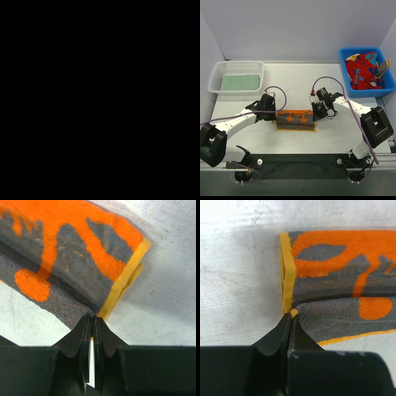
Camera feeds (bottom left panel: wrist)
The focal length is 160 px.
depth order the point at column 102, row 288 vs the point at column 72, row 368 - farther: point at column 102, row 288
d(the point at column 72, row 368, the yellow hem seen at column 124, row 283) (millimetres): 109
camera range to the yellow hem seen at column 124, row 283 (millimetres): 145
